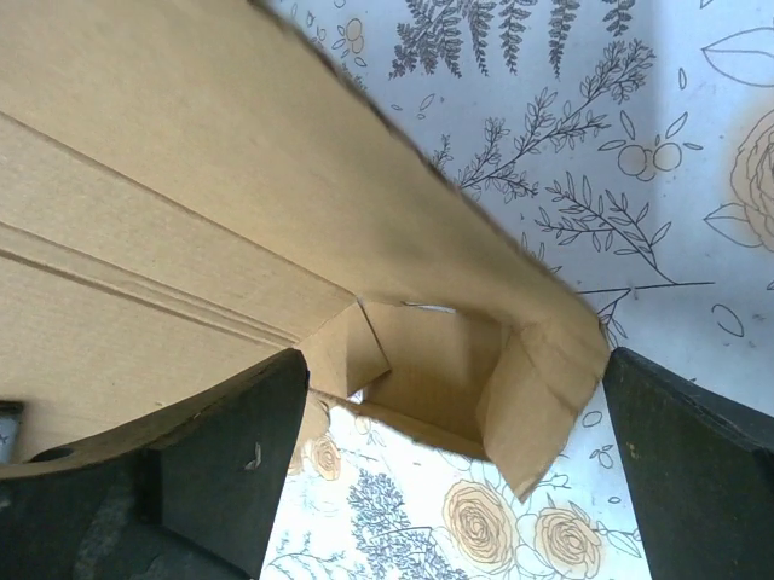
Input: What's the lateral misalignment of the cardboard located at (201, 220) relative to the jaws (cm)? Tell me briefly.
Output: Should be 9.2 centimetres to the left.
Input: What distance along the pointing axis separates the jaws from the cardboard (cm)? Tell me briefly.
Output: The cardboard: 6.1 centimetres.
